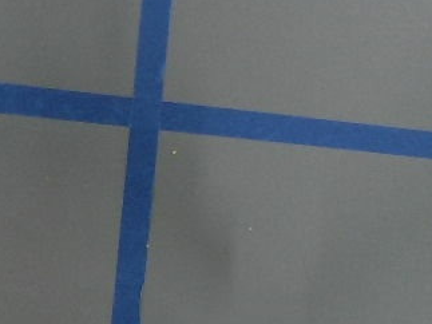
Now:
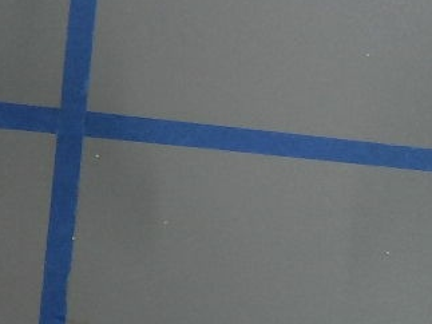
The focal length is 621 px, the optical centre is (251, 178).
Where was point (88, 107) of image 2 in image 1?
[164, 97]
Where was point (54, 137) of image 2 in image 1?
[126, 130]
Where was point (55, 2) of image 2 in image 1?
out of view
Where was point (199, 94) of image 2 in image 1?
[289, 81]
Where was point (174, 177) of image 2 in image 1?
[260, 176]
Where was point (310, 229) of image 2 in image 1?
[412, 236]
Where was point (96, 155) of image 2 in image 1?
[173, 152]
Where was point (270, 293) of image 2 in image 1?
[366, 309]
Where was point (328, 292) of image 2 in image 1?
[431, 307]
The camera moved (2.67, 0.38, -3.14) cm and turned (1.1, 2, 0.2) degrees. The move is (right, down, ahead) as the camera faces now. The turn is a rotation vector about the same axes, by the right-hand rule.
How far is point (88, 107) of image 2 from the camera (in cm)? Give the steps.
Match in image 1: (164, 97)
Lens distortion: small
Corrected for the turn = (164, 97) rotated by (-1.1, -2, -0.2) degrees = (142, 109)
Parallax in x = 142 - 88 = 54 px
Pixels from centre = 142 - 251 = -109 px
Depth = (focal length * move right - pixels from centre * move ahead) / parallax = (621 * 2.67 - (-109) * (-3.14)) / 54 = (1658.07 - 342.26) / 54 = 1315.81 / 54 = 24.4 cm
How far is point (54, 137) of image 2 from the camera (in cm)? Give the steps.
Match in image 1: (126, 130)
Lens distortion: small
Corrected for the turn = (126, 130) rotated by (-1.1, -2, -0.2) degrees = (103, 142)
Parallax in x = 103 - 54 = 49 px
Pixels from centre = 103 - 251 = -148 px
Depth = (focal length * move right - pixels from centre * move ahead) / parallax = (621 * 2.67 - (-148) * (-3.14)) / 49 = (1658.07 - 464.72) / 49 = 1193.35 / 49 = 24.4 cm
